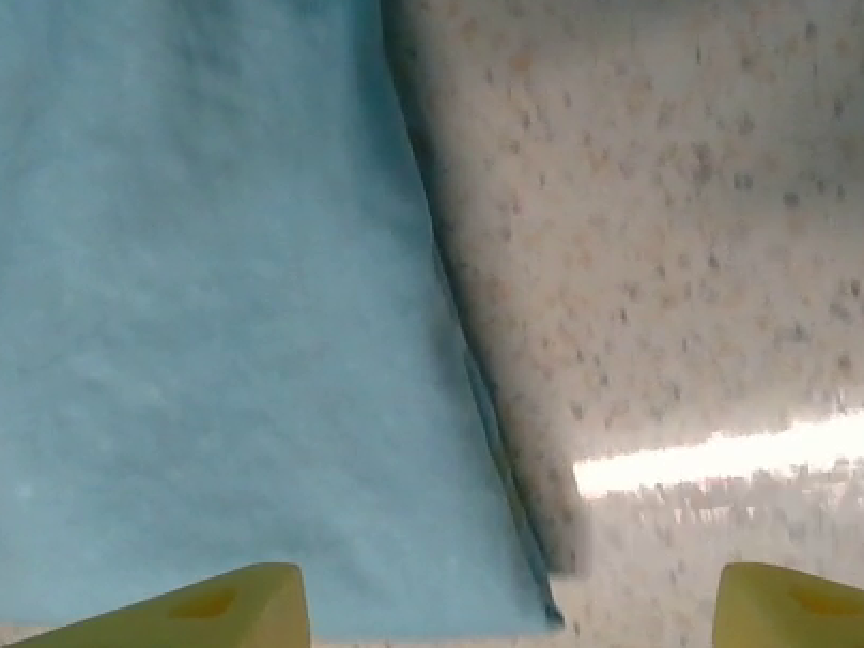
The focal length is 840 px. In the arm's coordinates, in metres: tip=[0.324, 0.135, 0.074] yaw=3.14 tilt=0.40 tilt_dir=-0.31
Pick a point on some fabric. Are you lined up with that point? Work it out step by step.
Fabric: pixel (140, 347)
Spot straight below the gripper: (643, 375)
Gap right in the picture ≈ -0.103 m
Gap up in the picture ≈ -0.004 m
Picture right, in the arm's axes = (cos(yaw), sin(yaw)) = (cos(3.14), sin(3.14)) = (-1.000, 0.002)
Picture up, in the arm's axes = (-sin(yaw), cos(yaw)) = (-0.002, -1.000)
Move = gap right * picture right + gap up * picture up = -0.103 * (-1.000, 0.002) + (-0.004) * (-0.002, -1.000) = (0.103, 0.004) m
New position = tip + move = (0.324, 0.135) + (0.103, 0.004) = (0.427, 0.139) m
Length of the move = sqrt(0.103^2 + 0.004^2) = 0.103 m
Lined up (within 0.02 m)? 0.103 >= 0.02, so no
